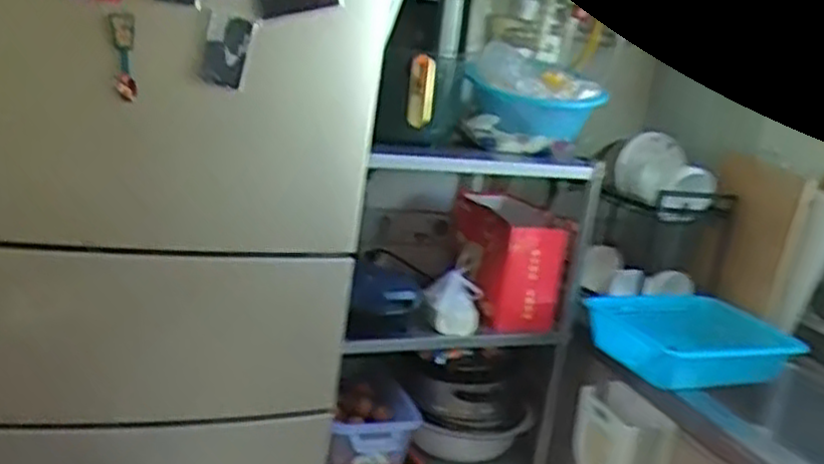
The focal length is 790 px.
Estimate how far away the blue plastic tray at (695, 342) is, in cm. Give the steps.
Edges: (594, 346), (803, 342)
True span: about 44.9 cm
Span in pixels = sqrt((803 - 594)^2 + (346 - 342)^2) = 209 px
Distance = focal length * true span / span in pixels = 790 * 44.9 / 209 = 169.7 cm
